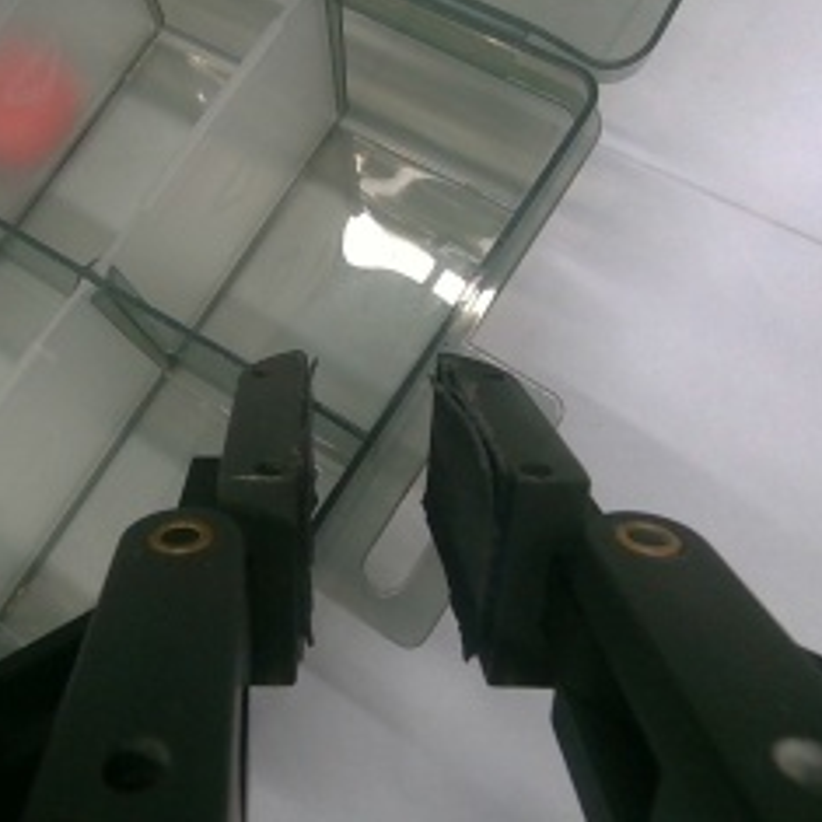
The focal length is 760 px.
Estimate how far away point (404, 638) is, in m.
0.134
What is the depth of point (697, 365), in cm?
14.1
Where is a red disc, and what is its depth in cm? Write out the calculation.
Location: (15, 106)
Edge pixels: (1, 161), (30, 42)
Size in pixels = sqrt((30 - 1)**2 + (161 - 42)**2) = 122 px
True size ~ 2.3 cm
Depth = focal length * true size / size in pixels = 760 * 2.3 / 122 = 14.3 cm
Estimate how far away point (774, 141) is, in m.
0.150
